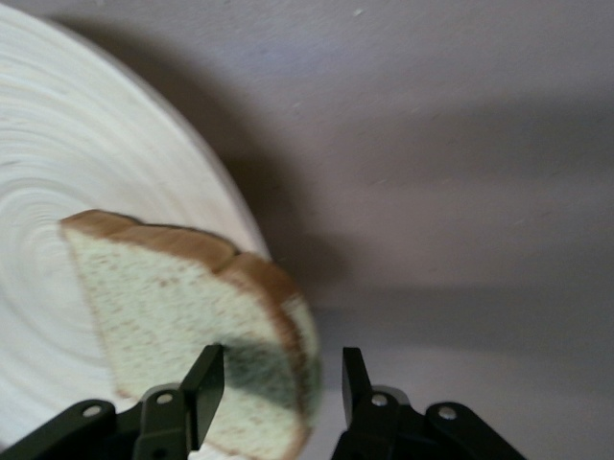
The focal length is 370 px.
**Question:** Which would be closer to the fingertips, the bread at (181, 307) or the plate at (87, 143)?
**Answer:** Pretty sure it's the bread.

